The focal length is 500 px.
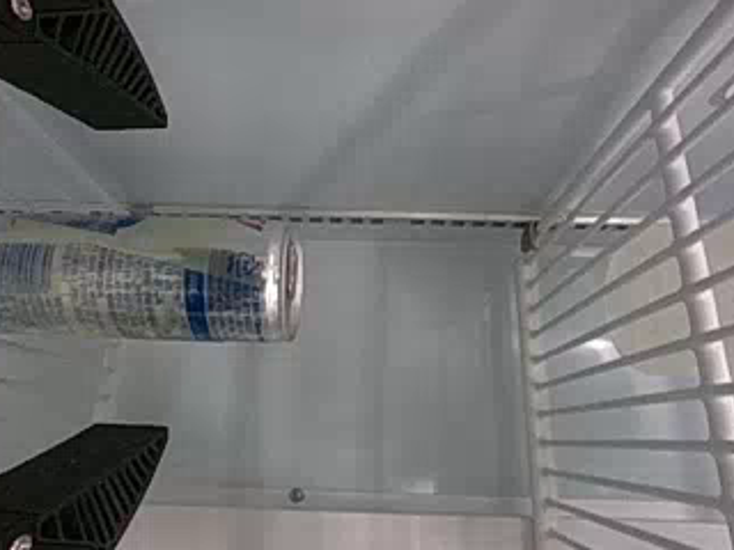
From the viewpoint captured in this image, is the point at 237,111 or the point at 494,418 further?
the point at 494,418

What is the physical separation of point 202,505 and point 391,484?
0.123 m

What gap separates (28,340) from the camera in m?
0.247

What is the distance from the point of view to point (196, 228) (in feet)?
0.648

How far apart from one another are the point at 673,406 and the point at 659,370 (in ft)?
0.089

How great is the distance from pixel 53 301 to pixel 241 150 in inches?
4.86

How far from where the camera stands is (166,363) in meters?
0.347

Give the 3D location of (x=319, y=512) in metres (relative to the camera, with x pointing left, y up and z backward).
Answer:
(0.030, -0.151, -0.315)

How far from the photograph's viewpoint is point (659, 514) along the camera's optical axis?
0.329 metres

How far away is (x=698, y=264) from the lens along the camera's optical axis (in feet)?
0.573

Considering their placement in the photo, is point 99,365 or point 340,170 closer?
point 340,170

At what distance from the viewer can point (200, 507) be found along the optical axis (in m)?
0.314

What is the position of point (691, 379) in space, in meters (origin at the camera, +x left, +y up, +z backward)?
(-0.231, -0.075, -0.359)

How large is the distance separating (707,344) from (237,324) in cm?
16.5

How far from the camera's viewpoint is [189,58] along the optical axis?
20.2 cm

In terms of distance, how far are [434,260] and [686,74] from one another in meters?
0.208

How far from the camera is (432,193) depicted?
12.42 inches

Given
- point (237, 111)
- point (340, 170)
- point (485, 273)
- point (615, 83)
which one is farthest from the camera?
point (485, 273)

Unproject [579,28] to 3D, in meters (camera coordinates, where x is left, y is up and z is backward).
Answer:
(-0.079, 0.092, -0.186)

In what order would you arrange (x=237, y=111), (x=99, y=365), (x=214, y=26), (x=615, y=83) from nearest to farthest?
1. (x=214, y=26)
2. (x=615, y=83)
3. (x=237, y=111)
4. (x=99, y=365)

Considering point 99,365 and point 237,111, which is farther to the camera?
point 99,365

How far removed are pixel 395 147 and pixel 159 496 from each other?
27.0 centimetres

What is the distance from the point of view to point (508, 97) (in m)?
0.225
